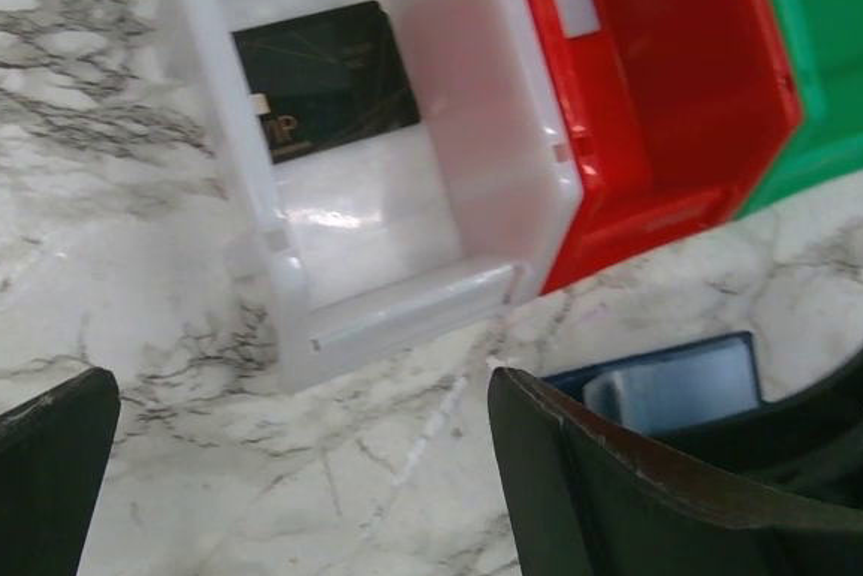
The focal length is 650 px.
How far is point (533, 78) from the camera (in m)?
0.233
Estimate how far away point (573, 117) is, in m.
0.235
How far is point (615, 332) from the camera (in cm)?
33.6
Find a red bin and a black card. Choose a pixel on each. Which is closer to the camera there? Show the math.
Red bin: at (669, 84), depth: about 32.0 cm
Black card: at (325, 77), depth: about 28.6 cm
Depths: 28.6 < 32.0
Answer: black card
